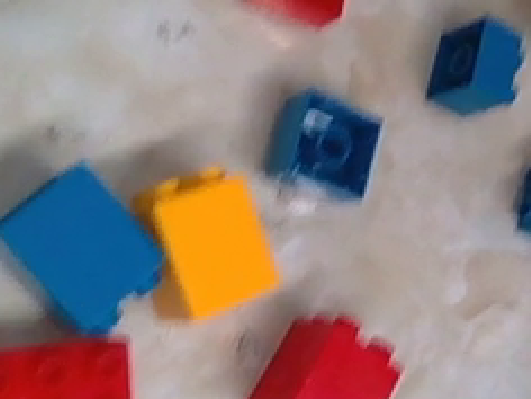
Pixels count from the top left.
Q1. Would a person carrying the small red brick at <322, 388> over to the yellow brick at <208, 244> have to move it toward the right or the left side of the photo?
A: left
B: right
A1. A

Q2. Given the blue brick at <79, 244>, is the small red brick at <322, 388> left or right of it in the image?
A: left
B: right
A2. B

Q3. Picture-wise, does getting the small red brick at <322, 388> to the blue brick at <79, 244> require moving it down or up?
A: down
B: up
A3. B

